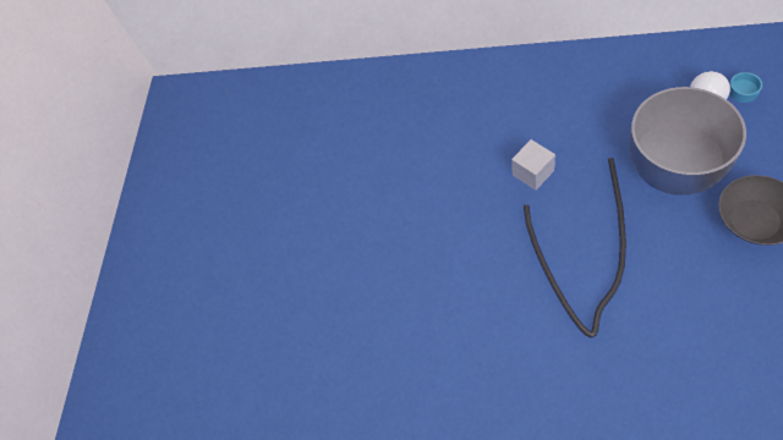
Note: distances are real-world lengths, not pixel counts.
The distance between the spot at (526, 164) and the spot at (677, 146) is 7.0 inches.
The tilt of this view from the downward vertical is 30 degrees.
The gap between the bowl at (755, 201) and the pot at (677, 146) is 0.4 inches.
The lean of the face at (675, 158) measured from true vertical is 90 degrees.
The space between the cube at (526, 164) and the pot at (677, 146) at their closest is 3.2 inches.
